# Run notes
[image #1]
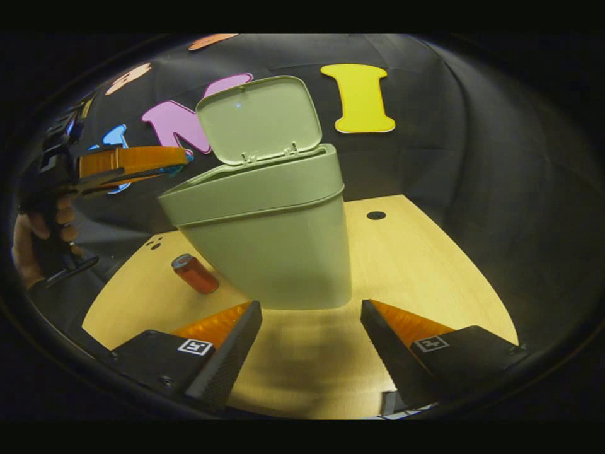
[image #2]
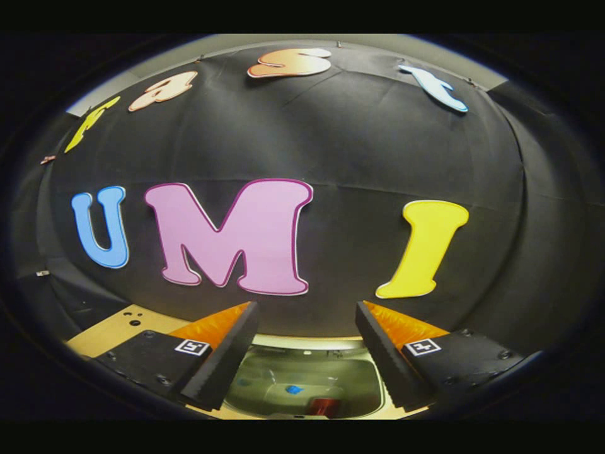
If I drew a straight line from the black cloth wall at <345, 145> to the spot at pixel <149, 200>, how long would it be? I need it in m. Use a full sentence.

As the crow flies, the black cloth wall at <345, 145> to the spot at pixel <149, 200> is 0.420m.

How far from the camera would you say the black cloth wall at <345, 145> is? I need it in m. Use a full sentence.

The black cloth wall at <345, 145> is at a depth of 0.313m.

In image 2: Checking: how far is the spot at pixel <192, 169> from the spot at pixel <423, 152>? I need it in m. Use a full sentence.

The Euclidean distance from the spot at pixel <192, 169> to the spot at pixel <423, 152> measures 0.447m.

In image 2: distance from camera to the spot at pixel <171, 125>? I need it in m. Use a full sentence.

Looking through the camera, the spot at pixel <171, 125> is about 0.306m away.

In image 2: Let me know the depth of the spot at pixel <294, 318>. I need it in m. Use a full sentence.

Seen from the camera, the spot at pixel <294, 318> lies at a depth of 0.451m.

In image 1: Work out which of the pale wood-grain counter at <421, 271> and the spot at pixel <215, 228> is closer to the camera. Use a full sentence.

Comparing how far the pale wood-grain counter at <421, 271> and the spot at pixel <215, 228> are from the camera, the nearer is the spot at pixel <215, 228>.

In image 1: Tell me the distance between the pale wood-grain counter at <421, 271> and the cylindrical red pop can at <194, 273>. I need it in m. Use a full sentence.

The segment joining the pale wood-grain counter at <421, 271> and the cylindrical red pop can at <194, 273> has a length of 0.493m.

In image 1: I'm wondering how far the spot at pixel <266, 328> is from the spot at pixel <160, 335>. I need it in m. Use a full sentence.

Between the spot at pixel <160, 335> and the spot at pixel <266, 328>, the distance is 0.291m.

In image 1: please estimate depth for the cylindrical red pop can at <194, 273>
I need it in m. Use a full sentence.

Looking through the camera, the cylindrical red pop can at <194, 273> is about 0.385m away.

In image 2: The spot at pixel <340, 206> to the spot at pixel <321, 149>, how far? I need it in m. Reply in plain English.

Straight-line distance, the spot at pixel <340, 206> to the spot at pixel <321, 149>: 0.120m.

